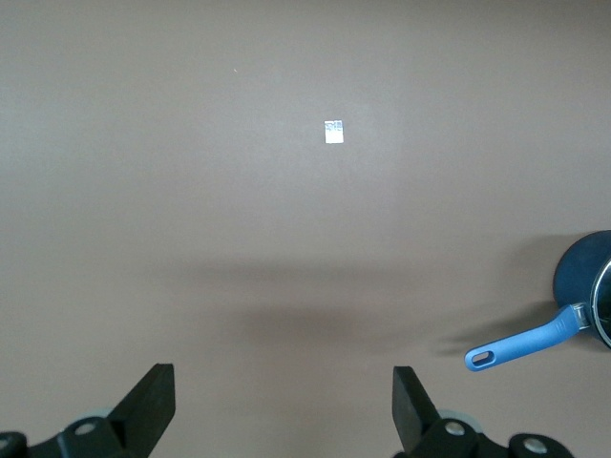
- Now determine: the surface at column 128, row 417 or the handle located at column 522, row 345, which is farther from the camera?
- the handle located at column 522, row 345
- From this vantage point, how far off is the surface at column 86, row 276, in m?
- 0.550 meters
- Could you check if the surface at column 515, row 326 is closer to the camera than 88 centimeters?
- yes
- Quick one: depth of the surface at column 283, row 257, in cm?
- 54.1 centimeters
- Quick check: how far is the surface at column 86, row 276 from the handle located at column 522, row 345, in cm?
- 60.7 centimeters
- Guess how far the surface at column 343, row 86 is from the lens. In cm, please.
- 50.4 centimeters
